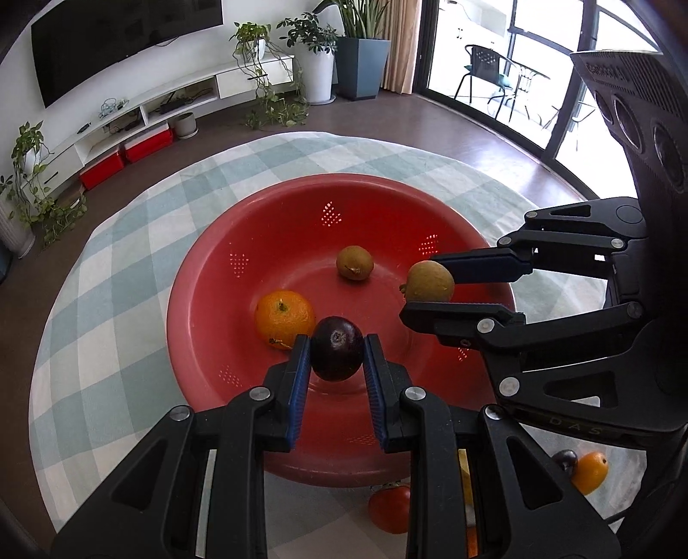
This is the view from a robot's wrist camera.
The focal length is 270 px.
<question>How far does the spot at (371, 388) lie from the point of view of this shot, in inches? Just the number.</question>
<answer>3.6</answer>
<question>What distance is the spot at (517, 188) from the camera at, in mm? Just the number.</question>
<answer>1183</answer>
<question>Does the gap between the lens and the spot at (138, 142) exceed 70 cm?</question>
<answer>yep</answer>
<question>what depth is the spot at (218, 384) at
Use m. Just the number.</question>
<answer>0.111</answer>
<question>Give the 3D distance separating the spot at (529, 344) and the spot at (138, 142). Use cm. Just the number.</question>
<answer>199.6</answer>
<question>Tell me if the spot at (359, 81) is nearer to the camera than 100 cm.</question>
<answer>nope</answer>
